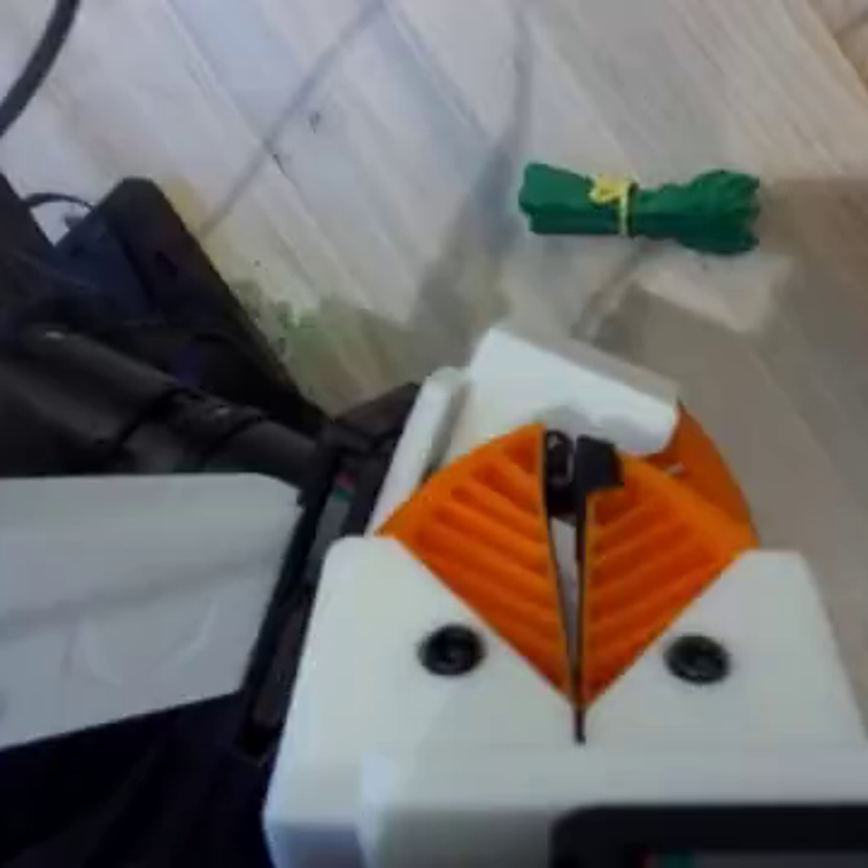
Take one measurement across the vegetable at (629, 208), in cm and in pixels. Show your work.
Actual size ≈ 9.7 cm
Edge pixels: (519, 204), (757, 213)
Size in the image = √((757 - 519)² + (213 - 204)²) = 238 px
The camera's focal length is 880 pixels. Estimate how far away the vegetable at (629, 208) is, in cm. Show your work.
Depth = focal length · actual size / size in the image = 880 · 9.7 / 238 = 35.9 cm
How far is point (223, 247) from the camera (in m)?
0.43
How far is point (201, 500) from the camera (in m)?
0.20
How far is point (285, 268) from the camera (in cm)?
42.7
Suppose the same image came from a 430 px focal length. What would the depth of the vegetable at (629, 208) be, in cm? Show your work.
Depth = focal length · actual size / size in the image = 430 · 9.7 / 238 = 17.5 cm
